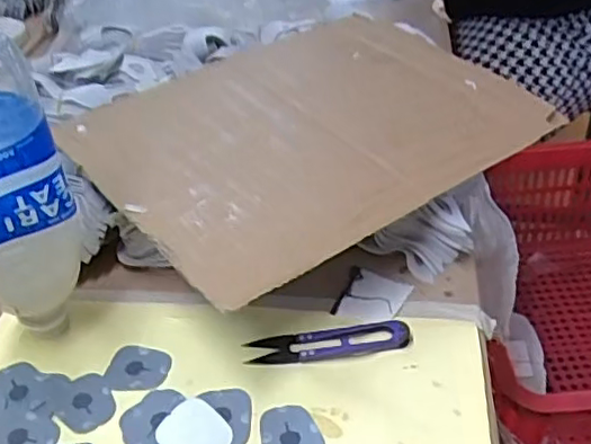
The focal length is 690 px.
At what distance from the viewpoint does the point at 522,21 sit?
3.391ft

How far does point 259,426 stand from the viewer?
0.386 meters

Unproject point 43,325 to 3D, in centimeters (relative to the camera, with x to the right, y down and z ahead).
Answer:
(-15.9, 6.5, 43.5)

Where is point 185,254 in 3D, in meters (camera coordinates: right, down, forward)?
(-0.065, 0.019, 0.405)

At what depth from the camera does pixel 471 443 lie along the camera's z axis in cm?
37.5

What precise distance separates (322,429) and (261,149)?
19.8cm

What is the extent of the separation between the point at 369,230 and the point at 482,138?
0.132 m

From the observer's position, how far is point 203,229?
42.6 cm

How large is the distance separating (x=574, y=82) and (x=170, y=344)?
32.78 inches

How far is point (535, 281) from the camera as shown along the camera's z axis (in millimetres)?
1008

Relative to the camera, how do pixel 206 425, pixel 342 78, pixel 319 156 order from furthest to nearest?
1. pixel 342 78
2. pixel 319 156
3. pixel 206 425

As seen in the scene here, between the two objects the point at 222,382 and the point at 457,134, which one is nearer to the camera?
the point at 222,382

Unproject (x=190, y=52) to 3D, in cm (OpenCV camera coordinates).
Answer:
(-9.9, -16.1, 65.4)

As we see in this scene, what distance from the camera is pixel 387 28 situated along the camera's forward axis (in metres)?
0.624

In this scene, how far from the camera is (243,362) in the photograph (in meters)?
0.422

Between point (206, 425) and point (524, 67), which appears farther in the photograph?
point (524, 67)

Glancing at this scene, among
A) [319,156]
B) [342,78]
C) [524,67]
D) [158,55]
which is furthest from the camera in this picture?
[524,67]

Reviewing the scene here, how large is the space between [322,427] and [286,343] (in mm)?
63

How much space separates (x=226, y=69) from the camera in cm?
59.5

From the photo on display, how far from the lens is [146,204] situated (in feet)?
1.462

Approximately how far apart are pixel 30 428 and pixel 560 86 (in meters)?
0.897

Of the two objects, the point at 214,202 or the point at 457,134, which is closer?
the point at 214,202

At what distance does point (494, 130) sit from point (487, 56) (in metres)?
0.570
